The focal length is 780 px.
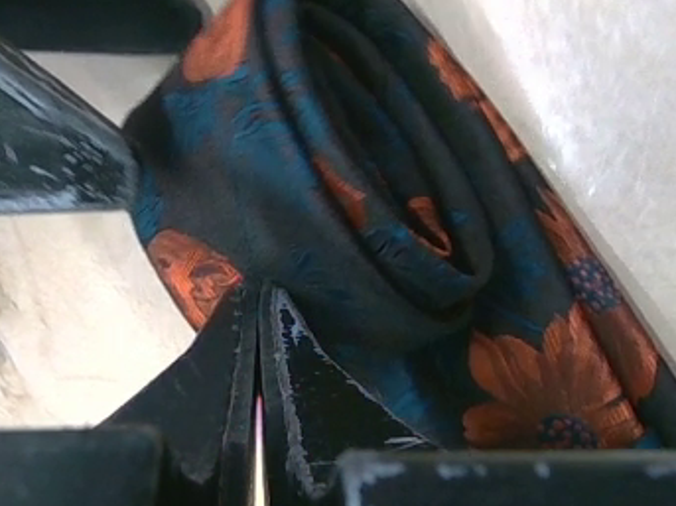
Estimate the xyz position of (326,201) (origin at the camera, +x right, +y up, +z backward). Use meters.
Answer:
(-0.002, 0.009, -0.133)

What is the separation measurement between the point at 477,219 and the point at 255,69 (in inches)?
1.93

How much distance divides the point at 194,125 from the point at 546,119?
6.8cm

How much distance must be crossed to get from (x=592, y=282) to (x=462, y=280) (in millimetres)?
25

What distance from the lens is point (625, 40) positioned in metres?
0.141

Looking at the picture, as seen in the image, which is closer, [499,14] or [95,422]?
[499,14]

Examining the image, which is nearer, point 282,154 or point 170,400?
point 170,400

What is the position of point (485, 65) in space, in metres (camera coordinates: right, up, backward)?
(0.029, 0.037, -0.156)

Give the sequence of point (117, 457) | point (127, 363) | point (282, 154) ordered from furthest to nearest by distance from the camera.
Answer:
point (127, 363) > point (282, 154) > point (117, 457)

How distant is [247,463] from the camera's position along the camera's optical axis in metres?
0.076

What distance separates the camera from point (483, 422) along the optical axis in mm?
152

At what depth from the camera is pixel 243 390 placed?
97mm

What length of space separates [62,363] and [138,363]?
0.038m

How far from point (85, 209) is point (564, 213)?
0.088 meters

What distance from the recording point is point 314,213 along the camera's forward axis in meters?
0.133

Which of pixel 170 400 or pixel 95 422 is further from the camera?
pixel 95 422

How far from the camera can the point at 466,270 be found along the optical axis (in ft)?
0.473

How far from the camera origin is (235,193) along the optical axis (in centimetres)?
14.2

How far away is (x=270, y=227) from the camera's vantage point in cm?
13.8

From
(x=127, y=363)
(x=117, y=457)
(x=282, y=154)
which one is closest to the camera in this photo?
(x=117, y=457)

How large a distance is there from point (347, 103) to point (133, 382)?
0.401ft

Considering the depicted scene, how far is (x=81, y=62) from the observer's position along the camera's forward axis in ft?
0.727

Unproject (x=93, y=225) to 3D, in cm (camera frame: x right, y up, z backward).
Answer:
(-7.4, 0.8, -22.9)
